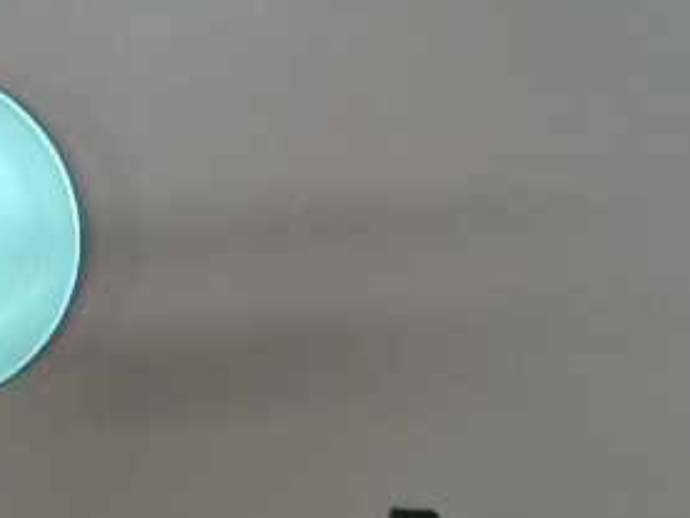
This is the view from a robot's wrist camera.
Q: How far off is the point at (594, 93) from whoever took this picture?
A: roughly 23.0in
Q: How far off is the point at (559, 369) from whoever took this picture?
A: roughly 24.3in
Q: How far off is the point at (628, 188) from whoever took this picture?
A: roughly 23.7in
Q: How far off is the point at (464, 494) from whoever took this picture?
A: roughly 24.5in
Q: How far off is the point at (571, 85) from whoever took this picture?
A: roughly 22.9in
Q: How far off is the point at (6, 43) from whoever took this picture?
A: roughly 20.3in
